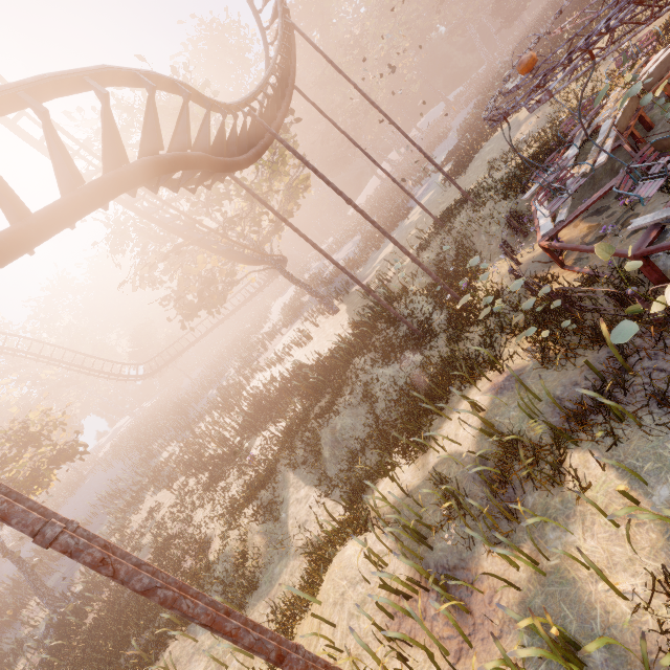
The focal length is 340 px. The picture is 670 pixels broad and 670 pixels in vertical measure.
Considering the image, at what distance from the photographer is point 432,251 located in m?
17.3

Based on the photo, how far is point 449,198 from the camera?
22.4 meters

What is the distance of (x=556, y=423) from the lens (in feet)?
20.6

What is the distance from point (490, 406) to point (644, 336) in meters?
3.16

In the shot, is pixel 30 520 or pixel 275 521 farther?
pixel 275 521

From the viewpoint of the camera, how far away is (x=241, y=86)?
59.8 meters

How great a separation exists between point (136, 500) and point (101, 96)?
94.0 ft

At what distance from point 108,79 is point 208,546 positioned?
50.8 feet

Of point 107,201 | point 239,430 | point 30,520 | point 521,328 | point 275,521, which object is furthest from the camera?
point 239,430

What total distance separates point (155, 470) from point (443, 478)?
24751 mm

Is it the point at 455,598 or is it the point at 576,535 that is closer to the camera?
the point at 576,535

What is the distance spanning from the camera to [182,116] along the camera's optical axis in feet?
22.5

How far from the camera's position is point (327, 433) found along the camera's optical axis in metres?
12.9

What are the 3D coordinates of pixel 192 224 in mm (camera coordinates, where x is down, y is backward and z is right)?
(-6243, -18938, -8078)

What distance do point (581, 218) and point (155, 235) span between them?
73.0 feet

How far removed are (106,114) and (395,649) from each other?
9.76 meters

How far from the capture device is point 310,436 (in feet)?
44.8

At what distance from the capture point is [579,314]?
7.62 m

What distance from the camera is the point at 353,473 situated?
11.7 metres

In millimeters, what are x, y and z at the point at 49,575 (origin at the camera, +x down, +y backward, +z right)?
(17650, -24609, -20956)

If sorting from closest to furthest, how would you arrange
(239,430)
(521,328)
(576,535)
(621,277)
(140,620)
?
(576,535) < (621,277) < (521,328) < (140,620) < (239,430)

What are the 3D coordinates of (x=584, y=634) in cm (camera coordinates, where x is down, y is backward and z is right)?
(373, -417, 311)

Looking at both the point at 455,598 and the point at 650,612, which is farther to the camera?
the point at 455,598
